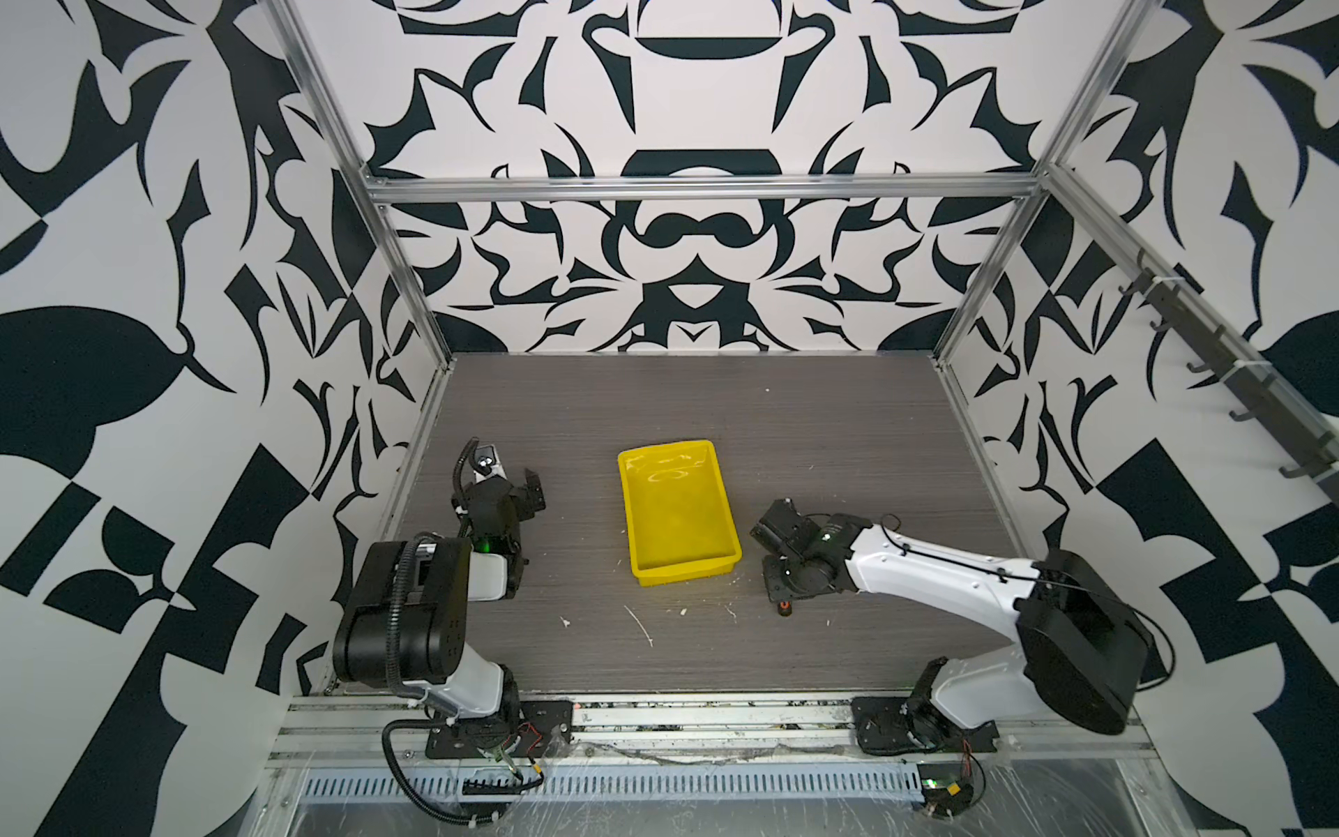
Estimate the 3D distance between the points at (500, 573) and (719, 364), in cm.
75.9
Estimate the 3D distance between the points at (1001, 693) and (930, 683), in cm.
13.2
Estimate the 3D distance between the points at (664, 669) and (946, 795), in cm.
41.3
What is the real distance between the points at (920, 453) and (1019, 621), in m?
0.664
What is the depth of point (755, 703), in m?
0.785
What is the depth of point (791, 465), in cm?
104.5
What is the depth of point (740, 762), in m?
0.729
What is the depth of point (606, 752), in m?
0.736
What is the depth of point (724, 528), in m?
0.892
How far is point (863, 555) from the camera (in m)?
0.580
